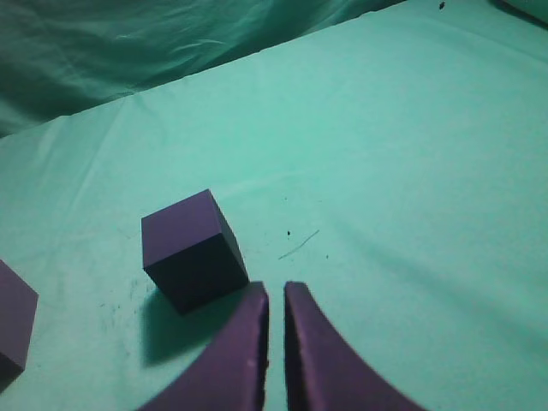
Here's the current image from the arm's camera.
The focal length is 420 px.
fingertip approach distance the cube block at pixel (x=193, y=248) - 0.129 metres
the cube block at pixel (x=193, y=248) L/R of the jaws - left
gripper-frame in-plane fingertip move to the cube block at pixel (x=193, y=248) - left by 0.048 metres; down by 0.071 metres
